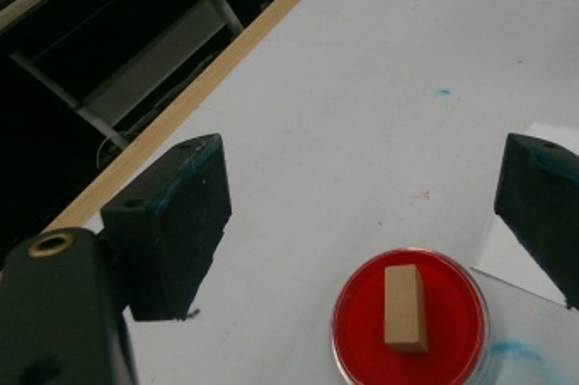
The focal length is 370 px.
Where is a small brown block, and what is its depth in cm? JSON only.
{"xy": [406, 312], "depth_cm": 16.2}
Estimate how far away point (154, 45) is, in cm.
151.6
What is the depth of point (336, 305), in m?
0.20
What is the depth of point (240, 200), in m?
0.30
